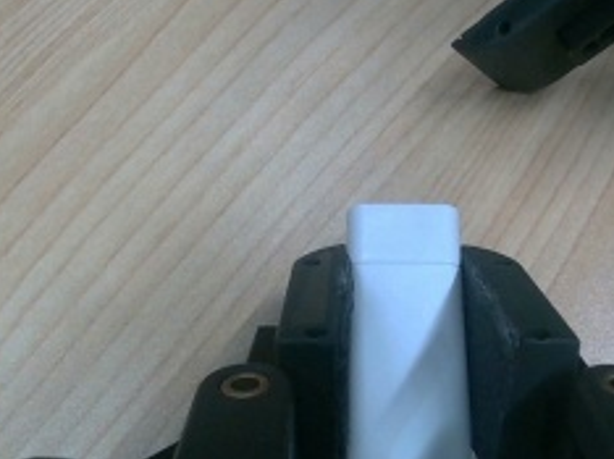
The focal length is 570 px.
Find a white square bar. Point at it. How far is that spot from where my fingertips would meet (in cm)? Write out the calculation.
Where the fingertips would meet: at (397, 316), depth ≈ 11.4 cm
White square bar: at (402, 358), depth ≈ 7.9 cm
Forward = object depth − fingertip depth = 7.9 − 11.4 = -3.5 cm
Right of the fingertips ≈ -0.2 cm
Down from the fingertips ≈ 0.4 cm
Distance = √(forward² + right² + down²) = √((-3.5)² + (-0.2)² + 0.4²) = 3.5 cm
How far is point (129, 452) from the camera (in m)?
0.104
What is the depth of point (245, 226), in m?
0.122
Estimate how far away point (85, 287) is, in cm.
11.6
